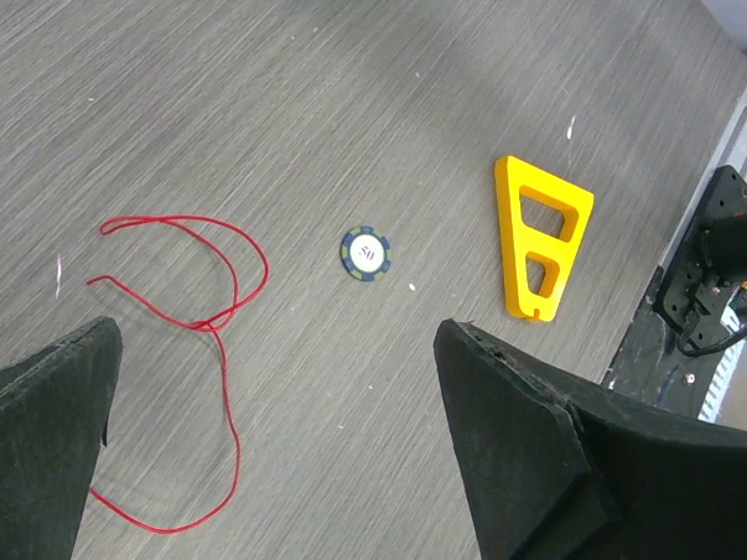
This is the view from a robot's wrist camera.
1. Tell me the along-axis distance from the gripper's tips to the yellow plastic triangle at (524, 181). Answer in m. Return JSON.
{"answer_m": 0.25}
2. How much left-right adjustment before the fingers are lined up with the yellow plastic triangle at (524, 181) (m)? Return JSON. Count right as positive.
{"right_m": 0.19}
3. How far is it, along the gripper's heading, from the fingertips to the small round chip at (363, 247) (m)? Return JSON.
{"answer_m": 0.18}
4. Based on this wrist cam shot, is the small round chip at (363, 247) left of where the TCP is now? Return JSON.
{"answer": false}
